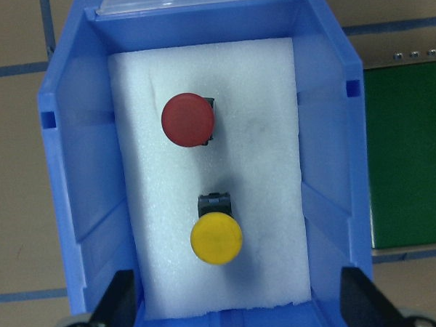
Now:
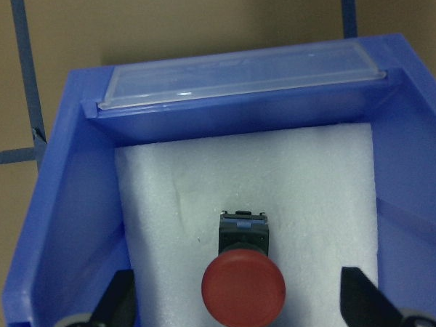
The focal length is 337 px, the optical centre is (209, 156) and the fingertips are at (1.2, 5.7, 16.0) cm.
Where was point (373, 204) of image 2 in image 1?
[294, 98]
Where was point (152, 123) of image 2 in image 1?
[134, 29]
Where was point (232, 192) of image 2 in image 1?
[192, 87]
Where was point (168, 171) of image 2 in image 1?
[146, 71]
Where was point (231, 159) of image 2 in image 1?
[191, 63]
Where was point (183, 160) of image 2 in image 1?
[157, 63]
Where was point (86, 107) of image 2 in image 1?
[87, 12]
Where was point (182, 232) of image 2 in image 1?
[157, 117]
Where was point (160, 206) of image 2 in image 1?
[141, 98]
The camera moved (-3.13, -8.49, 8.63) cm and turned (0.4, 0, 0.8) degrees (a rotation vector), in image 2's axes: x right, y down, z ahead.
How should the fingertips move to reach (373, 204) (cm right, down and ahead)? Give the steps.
Same point in image 1: (294, 98)
Lens distortion: small
Corrected for the turn = (294, 98) rotated by (-0.4, 0, -0.8) degrees = (293, 99)
Disparity in y = 99 − 204 = -105 px
Pixels from centre = 99 − 156 = -57 px
Depth = (focal length × move down − pixels from centre × move ahead) ÷ disparity = (337 × (-8.49) − (-57) × 8.63) ÷ (-105) = (-2861.13 − (-491.91)) ÷ (-105) = -2369.22 ÷ (-105) = 22.6 cm
Right of the camera = (x − centre x) × depth ÷ focal length = (373 − 209) × 22.6 ÷ 337 = 11.0 cm
Down from the camera = (y − centre y) × depth ÷ focal length = (204 − 156) × 22.6 ÷ 337 = 3.2 cm
Offset = (right, down, depth) − fingertips = (11.0, 3.2, 22.6) − (1.2, 5.7, 16.0) = (9.8, -2.5, 6.6) cm
Between the fingers? no
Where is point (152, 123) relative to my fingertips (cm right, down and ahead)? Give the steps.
Same point in image 1: (134, 29)
Lens distortion: small
Corrected for the turn = (134, 29) rotated by (-0.4, 0, -0.8) degrees = (132, 33)
Disparity in y = 33 − 123 = -90 px
Pixels from centre = 33 − 156 = -123 px
Depth = (focal length × move down − pixels from centre × move ahead) ÷ disparity = (337 × (-8.49) − (-123) × 8.63) ÷ (-90) = (-2861.13 − (-1061.49)) ÷ (-90) = -1799.64 ÷ (-90) = 20.0 cm
Right of the camera = (x − centre x) × depth ÷ focal length = (152 − 209) × 20.0 ÷ 337 = -3.4 cm
Down from the camera = (y − centre y) × depth ÷ focal length = (123 − 156) × 20.0 ÷ 337 = -2.0 cm
Offset = (right, down, depth) − fingertips = (-3.4, -2.0, 20.0) − (1.2, 5.7, 16.0) = (-4.6, -7.7, 4.0) cm
Between the fingers? no
